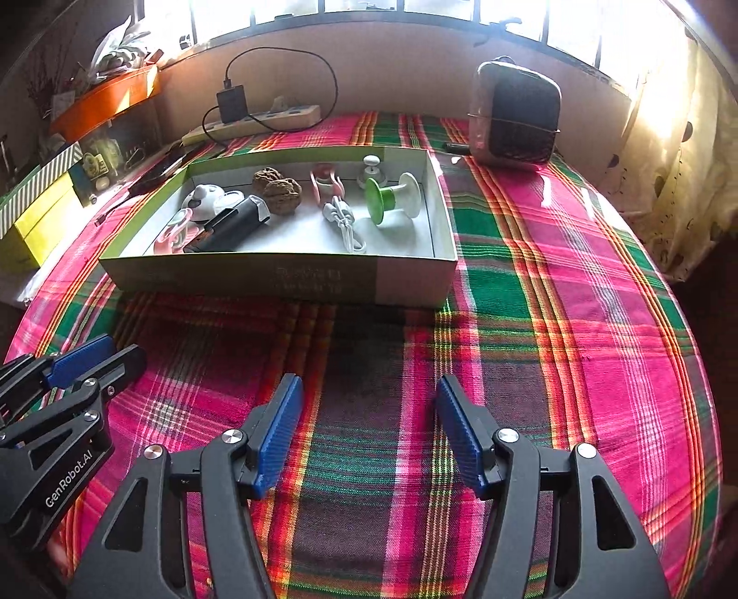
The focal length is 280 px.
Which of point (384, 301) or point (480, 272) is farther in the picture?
point (480, 272)

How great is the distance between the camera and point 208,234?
16.2cm

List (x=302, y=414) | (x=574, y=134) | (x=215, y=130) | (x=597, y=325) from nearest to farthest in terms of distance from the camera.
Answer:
(x=302, y=414)
(x=597, y=325)
(x=215, y=130)
(x=574, y=134)

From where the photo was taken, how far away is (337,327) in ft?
0.475

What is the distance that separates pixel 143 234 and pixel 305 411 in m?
0.207

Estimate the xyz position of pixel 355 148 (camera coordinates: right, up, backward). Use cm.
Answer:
(-1.0, 13.8, -21.5)

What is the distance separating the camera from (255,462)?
0.066 meters

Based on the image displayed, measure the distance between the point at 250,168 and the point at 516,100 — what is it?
0.937 feet

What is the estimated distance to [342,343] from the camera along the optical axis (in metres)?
0.140

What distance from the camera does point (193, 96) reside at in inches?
15.43

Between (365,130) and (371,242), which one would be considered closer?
(371,242)

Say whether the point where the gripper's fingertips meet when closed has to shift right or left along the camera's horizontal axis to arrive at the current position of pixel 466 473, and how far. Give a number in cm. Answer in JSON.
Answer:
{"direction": "right", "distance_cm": 3.0}

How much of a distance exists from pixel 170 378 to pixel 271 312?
0.070 metres

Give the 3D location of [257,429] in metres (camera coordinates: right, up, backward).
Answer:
(-0.034, -0.037, -0.077)

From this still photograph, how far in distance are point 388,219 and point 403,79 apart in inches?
15.88

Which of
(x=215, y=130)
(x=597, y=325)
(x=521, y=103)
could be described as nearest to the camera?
(x=597, y=325)

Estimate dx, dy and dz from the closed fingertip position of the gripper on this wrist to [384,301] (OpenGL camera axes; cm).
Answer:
(0.8, 4.1, -1.9)

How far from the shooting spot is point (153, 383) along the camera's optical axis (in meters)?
0.122

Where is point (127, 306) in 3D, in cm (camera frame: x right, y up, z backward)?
(-17.8, 0.2, -15.5)

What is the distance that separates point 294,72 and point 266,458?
1.936ft

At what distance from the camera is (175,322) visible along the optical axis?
14.7 centimetres

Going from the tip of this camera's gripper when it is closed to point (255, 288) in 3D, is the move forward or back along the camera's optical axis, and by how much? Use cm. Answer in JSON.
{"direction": "forward", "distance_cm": 2.0}

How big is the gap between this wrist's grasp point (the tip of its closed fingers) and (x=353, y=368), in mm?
12

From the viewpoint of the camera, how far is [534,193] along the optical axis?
0.250m

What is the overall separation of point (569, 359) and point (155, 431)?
227mm

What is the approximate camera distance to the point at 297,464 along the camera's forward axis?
103 millimetres

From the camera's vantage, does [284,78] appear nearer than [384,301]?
No
